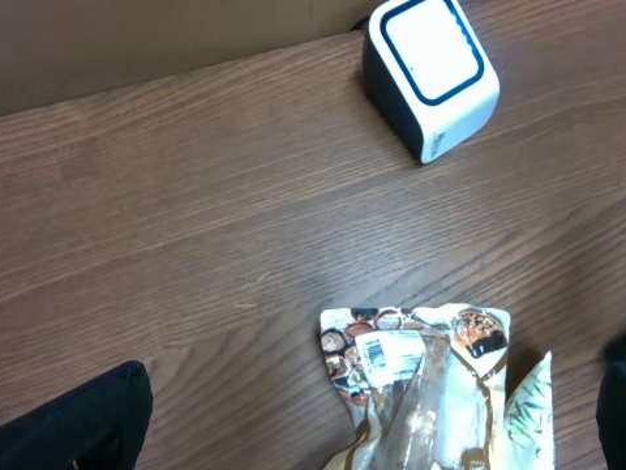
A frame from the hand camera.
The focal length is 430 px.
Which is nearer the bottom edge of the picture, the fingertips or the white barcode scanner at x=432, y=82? The fingertips.
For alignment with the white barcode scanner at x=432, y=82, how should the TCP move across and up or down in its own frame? Right by 5.3 centimetres and up by 3.2 centimetres.
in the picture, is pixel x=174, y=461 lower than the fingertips Yes.
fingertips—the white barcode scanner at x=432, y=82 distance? 30.6 centimetres.
